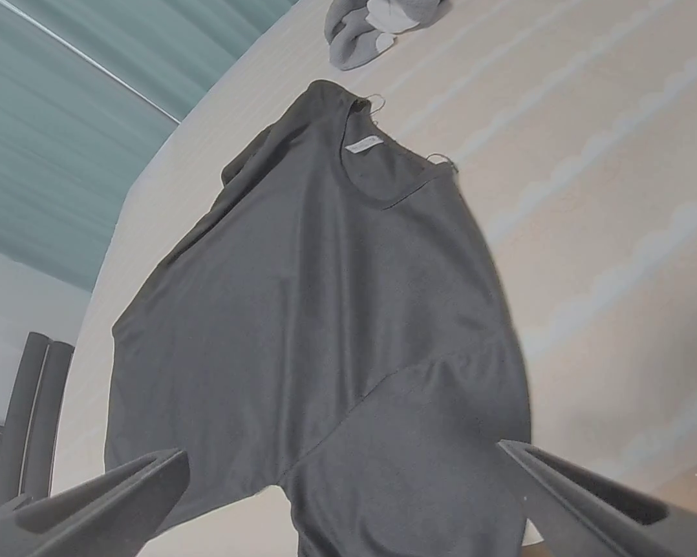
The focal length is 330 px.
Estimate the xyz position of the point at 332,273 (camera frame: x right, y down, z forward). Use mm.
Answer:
(-13, -4, 275)

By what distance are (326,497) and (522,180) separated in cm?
24.4

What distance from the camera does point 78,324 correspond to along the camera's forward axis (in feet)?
6.742

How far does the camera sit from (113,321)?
2.147ft

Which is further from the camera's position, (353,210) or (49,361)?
(49,361)

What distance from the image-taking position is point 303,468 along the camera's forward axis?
8.21 inches

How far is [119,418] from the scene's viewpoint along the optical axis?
1.384 ft

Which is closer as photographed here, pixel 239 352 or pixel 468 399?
pixel 468 399

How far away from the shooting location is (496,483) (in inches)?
5.67

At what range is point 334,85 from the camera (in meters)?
0.383

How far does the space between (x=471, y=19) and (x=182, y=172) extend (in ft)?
2.388

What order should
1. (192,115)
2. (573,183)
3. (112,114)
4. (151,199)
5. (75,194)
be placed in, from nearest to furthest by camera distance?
(573,183), (151,199), (192,115), (112,114), (75,194)

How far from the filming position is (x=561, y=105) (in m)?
0.209

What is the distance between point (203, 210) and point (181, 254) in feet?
0.289

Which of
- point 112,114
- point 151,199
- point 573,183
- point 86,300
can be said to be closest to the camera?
point 573,183

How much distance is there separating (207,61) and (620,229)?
1.728 meters

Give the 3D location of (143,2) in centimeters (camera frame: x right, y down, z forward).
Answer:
(-86.3, -119.7, 103.6)

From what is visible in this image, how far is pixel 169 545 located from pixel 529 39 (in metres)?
0.618

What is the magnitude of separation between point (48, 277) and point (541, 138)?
9.754 ft

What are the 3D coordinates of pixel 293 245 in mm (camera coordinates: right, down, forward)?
(-53, -32, 321)

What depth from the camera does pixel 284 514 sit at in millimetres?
209

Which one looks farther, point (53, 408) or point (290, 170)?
point (53, 408)

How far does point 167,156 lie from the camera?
1.075 m
